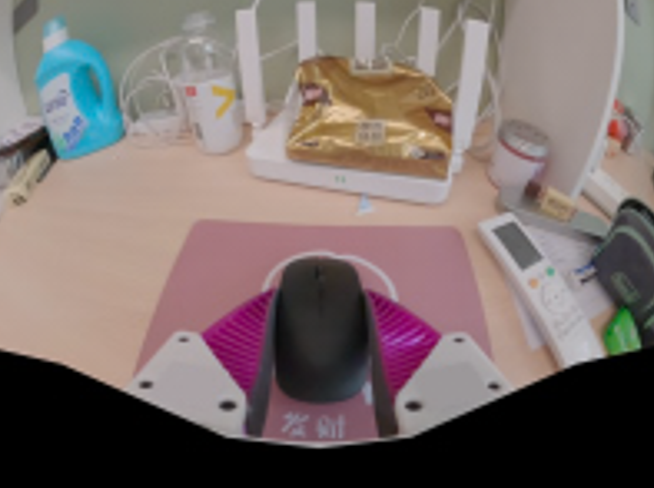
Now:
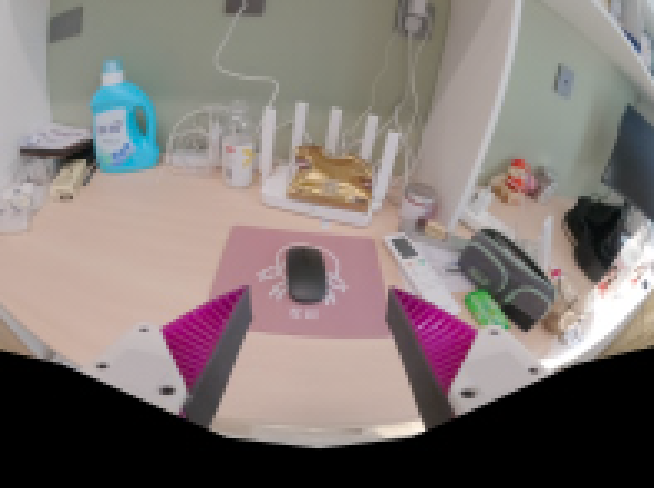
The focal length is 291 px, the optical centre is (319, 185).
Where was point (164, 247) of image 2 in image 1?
[90, 267]
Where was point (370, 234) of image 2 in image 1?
[450, 219]
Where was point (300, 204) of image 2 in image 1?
[316, 170]
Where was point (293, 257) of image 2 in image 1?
[290, 292]
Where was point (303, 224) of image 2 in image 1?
[324, 208]
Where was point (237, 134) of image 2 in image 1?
[199, 64]
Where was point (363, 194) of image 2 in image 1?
[436, 139]
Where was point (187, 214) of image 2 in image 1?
[134, 206]
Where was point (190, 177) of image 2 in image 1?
[156, 148]
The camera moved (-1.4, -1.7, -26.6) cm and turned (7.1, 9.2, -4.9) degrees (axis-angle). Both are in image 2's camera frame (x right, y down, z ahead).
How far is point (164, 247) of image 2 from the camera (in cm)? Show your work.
In image 1: (90, 267)
Lens distortion: too large to triangulate
Depth by eye ≈ 43.5 cm
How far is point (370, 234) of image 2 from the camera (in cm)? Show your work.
In image 1: (450, 219)
Lens distortion: too large to triangulate
Depth by eye ≈ 54.4 cm
